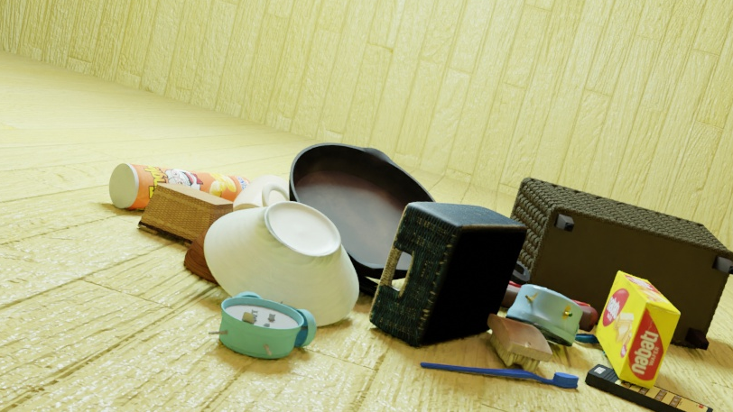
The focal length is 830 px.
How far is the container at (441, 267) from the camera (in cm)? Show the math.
Edges: (469, 204), (418, 347)
Actual span across the view ~ 17.3 cm
Span in the image = sqrt((469 - 418)**2 + (347 - 204)**2) = 152 px
Distance from the camera = focal length * actual span / span in the image = 830 * 17.3 / 152 = 94.5 cm
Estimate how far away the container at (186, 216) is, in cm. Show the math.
Edges: (156, 186), (231, 211)
Actual span across the view ~ 10.0 cm
Span in the image = sqrt((231 - 156)**2 + (211 - 186)**2) = 79 px
Distance from the camera = focal length * actual span / span in the image = 830 * 10.0 / 79 = 105.1 cm
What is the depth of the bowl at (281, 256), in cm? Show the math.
Edges: (206, 264), (352, 264)
Actual span across the view ~ 15.4 cm
Span in the image = 352 - 206 = 146 px
Distance from the camera = focal length * actual span / span in the image = 830 * 15.4 / 146 = 87.5 cm
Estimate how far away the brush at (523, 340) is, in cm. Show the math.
Edges: (489, 338), (551, 356)
Actual span across the view ~ 7.3 cm
Span in the image = sqrt((551 - 489)**2 + (356 - 338)**2) = 65 px
Distance from the camera = focal length * actual span / span in the image = 830 * 7.3 / 65 = 93.2 cm
